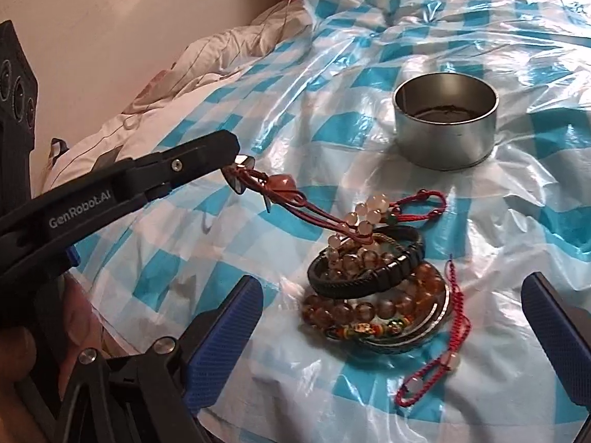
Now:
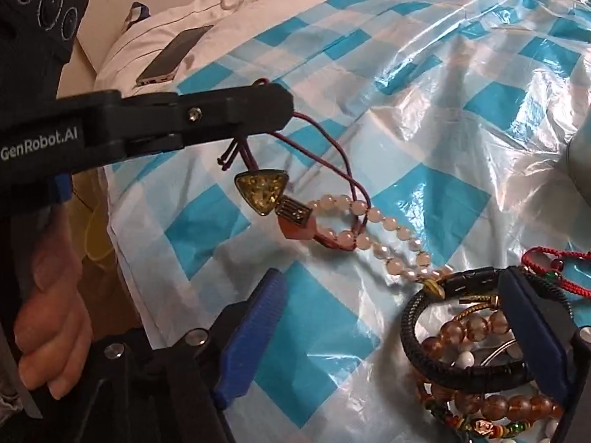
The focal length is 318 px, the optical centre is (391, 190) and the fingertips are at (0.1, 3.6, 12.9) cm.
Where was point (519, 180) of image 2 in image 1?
[357, 170]
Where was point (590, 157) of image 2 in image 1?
[407, 134]
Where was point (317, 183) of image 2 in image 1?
[223, 223]
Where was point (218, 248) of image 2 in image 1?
[171, 282]
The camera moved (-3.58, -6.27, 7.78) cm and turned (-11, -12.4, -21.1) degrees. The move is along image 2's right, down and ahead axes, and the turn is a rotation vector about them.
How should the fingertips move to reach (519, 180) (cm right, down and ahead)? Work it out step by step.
In image 1: (357, 170)
Lens distortion: too large to triangulate
Estimated depth: about 19.7 cm
Right of the camera: about 8.4 cm
Down from the camera: about -0.7 cm
Offset = (right, down, depth) - fingertips = (8.4, -0.7, 19.7) - (0.1, 3.6, 12.9) = (8.3, -4.3, 6.8) cm
Would closing now pinch that exact spot? no
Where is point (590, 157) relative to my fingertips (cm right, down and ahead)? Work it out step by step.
In image 1: (407, 134)
Lens distortion: too large to triangulate
Estimated depth: about 17.8 cm
Right of the camera: about 13.0 cm
Down from the camera: about -2.2 cm
Offset = (right, down, depth) - fingertips = (13.0, -2.2, 17.8) - (0.1, 3.6, 12.9) = (12.9, -5.8, 4.9) cm
Would closing now pinch that exact spot? no
